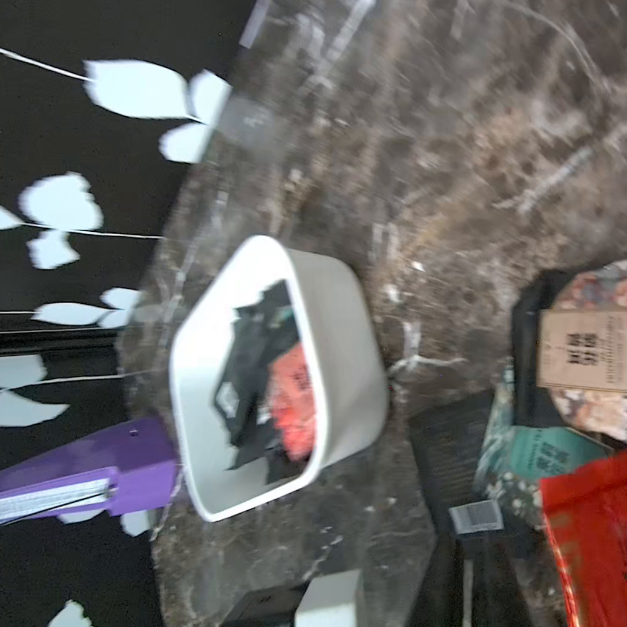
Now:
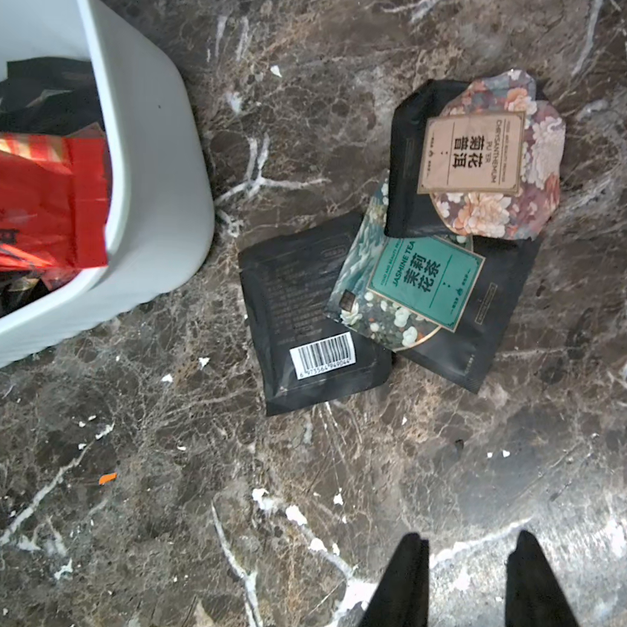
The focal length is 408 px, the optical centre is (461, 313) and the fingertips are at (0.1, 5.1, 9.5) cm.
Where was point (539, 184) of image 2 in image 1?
out of view
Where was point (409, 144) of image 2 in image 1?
[527, 335]
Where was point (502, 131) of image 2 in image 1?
[614, 329]
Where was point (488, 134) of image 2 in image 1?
[600, 331]
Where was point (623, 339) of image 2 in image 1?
out of view
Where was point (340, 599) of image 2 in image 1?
out of view
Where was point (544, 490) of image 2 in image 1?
out of view
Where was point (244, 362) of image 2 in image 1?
[419, 507]
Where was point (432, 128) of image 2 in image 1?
[546, 320]
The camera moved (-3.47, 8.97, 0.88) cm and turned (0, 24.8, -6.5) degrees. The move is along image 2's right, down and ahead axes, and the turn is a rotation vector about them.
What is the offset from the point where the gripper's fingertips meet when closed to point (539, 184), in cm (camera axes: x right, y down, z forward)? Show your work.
In image 1: out of view, so can't triangulate
Estimated depth ≈ 18.6 cm
Right of the camera ≈ 3.6 cm
Down from the camera ≈ -5.5 cm
From the fingertips = (right, down, depth) − fingertips = (3.6, -5.5, 18.6) − (0.1, 5.1, 9.5) = (3.5, -10.6, 9.1) cm
Between the fingers? no
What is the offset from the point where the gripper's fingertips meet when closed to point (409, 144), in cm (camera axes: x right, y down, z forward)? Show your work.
In image 1: (527, 335)
Lens distortion: small
With the camera's turn undone = (527, 335) rotated by (0, -24.8, 6.5) degrees = (344, 333)
Shift in y = 333 − 144 = 189 px
Pixels from centre = 333 − 313 = 20 px
Depth = (focal length × move down − pixels from centre × move ahead) ÷ shift = (408 × 8.97 − 20 × 0.88) ÷ 189 = (3659.76 − 17.6) ÷ 189 = 3642.16 ÷ 189 = 19.3 cm
Right of the camera ≈ -2.5 cm
Down from the camera ≈ -7.5 cm
From the fingertips = (right, down, depth) − fingertips = (-2.5, -7.5, 19.3) − (0.1, 5.1, 9.5) = (-2.6, -12.6, 9.8) cm
Between the fingers? no
